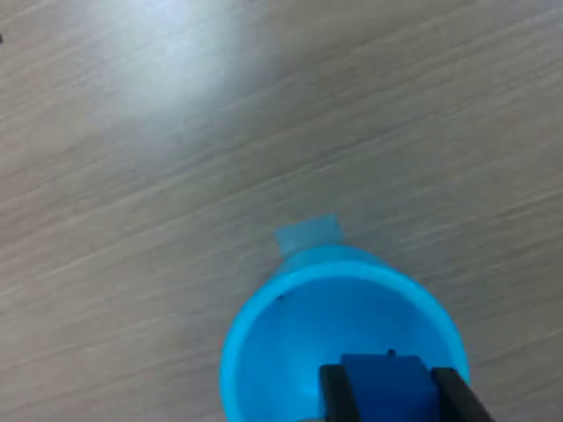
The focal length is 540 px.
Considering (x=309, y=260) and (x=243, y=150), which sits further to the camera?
(x=243, y=150)

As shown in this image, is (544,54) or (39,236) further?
(39,236)

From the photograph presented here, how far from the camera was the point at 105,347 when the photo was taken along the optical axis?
0.977 ft

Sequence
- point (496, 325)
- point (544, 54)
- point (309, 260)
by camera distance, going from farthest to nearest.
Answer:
point (496, 325) → point (544, 54) → point (309, 260)

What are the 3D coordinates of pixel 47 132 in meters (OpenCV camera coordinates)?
(-0.121, -0.042, 0.282)

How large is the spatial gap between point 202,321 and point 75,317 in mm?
70

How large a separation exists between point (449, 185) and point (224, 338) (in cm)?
14.4

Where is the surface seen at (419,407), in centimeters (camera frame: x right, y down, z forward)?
(3.7, 5.2, 14.6)

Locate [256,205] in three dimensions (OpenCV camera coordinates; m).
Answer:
(-0.013, -0.004, 0.282)

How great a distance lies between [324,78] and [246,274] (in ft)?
0.361

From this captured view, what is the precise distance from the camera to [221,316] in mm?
292

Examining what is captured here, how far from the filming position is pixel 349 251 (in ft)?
0.832

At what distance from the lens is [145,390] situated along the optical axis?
30.1 centimetres

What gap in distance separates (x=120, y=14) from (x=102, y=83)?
0.035m

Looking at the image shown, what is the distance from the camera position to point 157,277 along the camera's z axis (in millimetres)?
291

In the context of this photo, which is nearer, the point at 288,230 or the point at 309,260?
the point at 309,260

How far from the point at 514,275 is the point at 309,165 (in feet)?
0.396

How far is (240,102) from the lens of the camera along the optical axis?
0.902ft

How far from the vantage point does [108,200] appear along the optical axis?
286 millimetres

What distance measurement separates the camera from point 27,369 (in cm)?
30.2

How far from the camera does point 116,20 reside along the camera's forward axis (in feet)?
0.891

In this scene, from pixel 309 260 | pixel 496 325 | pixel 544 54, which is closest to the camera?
pixel 309 260
